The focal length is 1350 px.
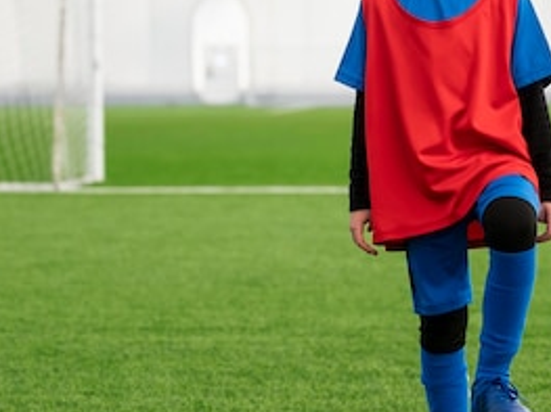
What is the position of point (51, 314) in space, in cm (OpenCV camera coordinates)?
(-83, 40, 499)

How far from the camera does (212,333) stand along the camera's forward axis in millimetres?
4587

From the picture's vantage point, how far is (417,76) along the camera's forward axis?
272 centimetres

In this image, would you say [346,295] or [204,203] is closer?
[346,295]

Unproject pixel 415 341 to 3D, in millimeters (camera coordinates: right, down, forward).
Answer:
(462, 449, 4487)

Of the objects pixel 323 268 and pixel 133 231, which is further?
pixel 133 231

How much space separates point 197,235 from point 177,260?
92 cm

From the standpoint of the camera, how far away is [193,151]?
14.4 metres

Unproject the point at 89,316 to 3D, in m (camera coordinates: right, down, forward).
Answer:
(-0.68, 0.41, 4.94)

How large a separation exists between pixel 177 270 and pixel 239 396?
2.46 metres

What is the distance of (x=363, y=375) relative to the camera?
3.96 metres

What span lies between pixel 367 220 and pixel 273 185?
296 inches

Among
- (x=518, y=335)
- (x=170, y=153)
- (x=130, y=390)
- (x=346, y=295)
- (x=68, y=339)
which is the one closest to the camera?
(x=518, y=335)

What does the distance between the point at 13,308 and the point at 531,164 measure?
286cm

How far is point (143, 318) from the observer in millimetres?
4887

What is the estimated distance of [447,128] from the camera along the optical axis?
2682 millimetres

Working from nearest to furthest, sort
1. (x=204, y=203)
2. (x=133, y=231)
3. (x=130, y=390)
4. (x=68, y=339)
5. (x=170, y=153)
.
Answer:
(x=130, y=390), (x=68, y=339), (x=133, y=231), (x=204, y=203), (x=170, y=153)

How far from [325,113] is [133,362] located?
2155cm

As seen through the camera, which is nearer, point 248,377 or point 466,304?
point 466,304

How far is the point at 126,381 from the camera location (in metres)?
3.86

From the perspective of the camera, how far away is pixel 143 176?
11.3 m

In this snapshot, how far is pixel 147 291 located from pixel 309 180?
5.41m

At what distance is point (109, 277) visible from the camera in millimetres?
5913
